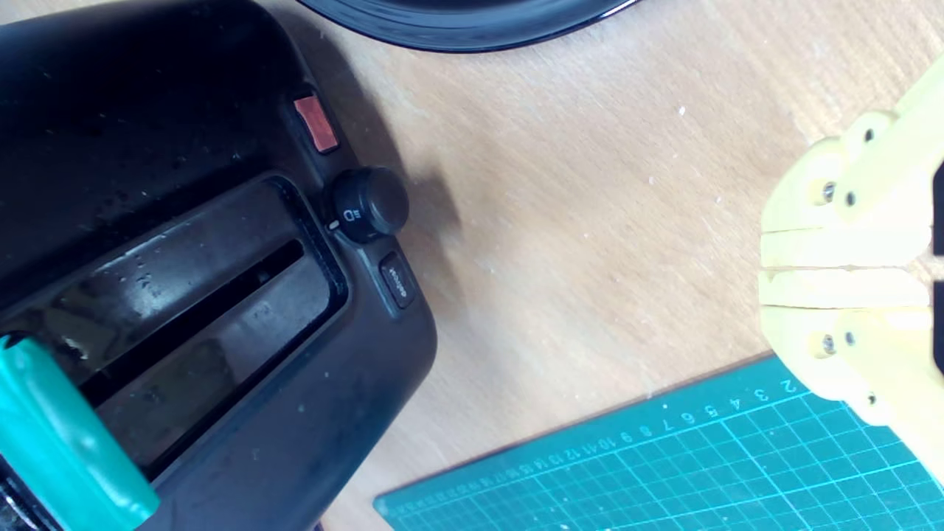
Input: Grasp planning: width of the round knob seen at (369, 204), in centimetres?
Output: roughly 3.7cm
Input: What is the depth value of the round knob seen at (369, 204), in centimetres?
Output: That's 25.1cm.
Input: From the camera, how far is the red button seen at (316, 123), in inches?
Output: Its depth is about 10.2in.
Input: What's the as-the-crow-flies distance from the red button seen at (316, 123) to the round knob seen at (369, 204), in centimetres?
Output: Somewhere around 4.8cm.
